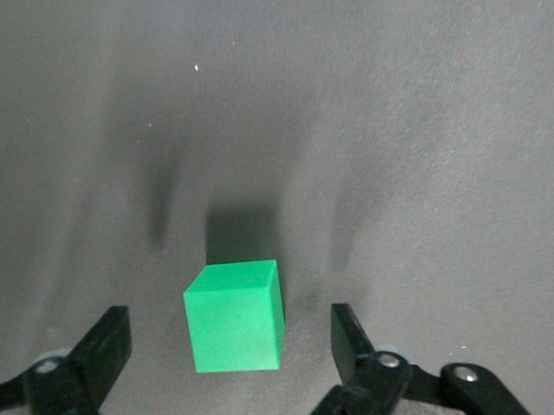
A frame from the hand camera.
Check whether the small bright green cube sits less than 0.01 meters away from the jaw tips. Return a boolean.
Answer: false
